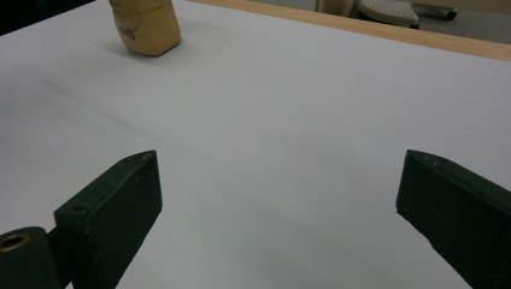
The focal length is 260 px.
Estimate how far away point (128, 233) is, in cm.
7.1
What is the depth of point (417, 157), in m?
0.08
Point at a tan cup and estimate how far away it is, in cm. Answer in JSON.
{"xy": [146, 21], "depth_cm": 31.6}
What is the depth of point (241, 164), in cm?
21.4
